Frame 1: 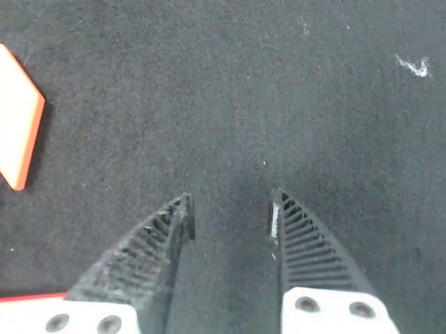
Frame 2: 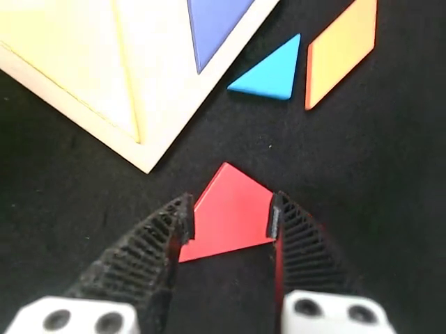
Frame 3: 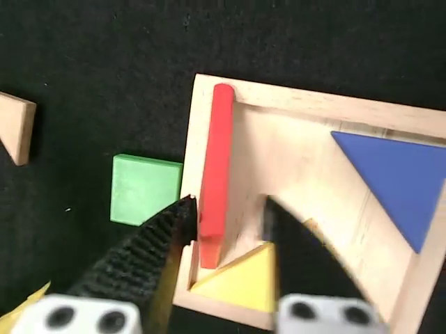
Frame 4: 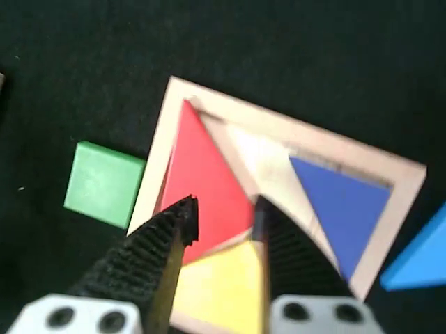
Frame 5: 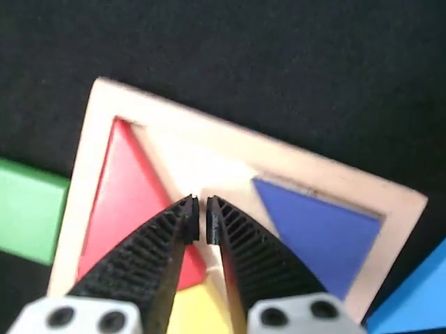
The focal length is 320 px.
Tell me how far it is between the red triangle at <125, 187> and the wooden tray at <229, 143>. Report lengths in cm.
5
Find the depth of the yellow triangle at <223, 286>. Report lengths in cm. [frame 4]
17
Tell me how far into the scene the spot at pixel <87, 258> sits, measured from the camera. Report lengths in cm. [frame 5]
14
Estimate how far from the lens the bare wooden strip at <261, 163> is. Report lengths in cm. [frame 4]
16
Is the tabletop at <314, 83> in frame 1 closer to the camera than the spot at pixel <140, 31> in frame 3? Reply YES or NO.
NO
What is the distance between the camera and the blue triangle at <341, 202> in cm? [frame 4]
15
